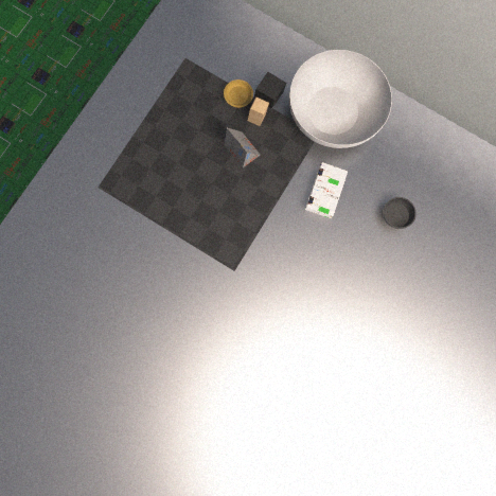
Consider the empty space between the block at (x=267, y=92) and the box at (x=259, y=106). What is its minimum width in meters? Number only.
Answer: 0.016
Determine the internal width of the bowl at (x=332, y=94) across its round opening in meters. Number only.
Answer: 0.168
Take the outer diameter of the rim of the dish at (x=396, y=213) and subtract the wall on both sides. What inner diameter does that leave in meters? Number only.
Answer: 0.050
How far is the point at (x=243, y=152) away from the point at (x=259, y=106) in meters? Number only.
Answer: 0.089
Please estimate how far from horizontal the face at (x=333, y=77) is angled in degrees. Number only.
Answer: 35
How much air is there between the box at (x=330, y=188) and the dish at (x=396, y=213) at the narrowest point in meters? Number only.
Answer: 0.076
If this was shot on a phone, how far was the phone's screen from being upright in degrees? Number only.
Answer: 79
